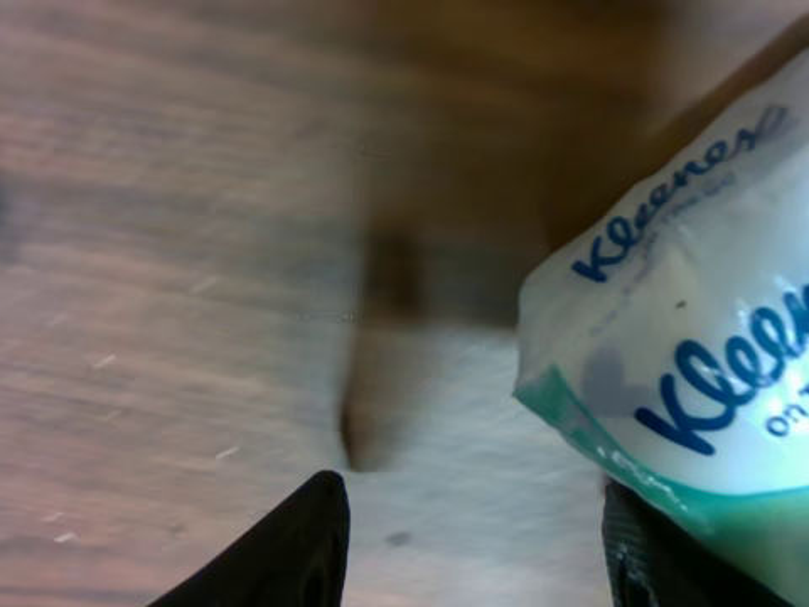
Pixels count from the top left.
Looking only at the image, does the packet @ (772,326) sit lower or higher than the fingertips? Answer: higher
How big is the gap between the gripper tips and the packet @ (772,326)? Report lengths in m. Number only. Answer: 0.058
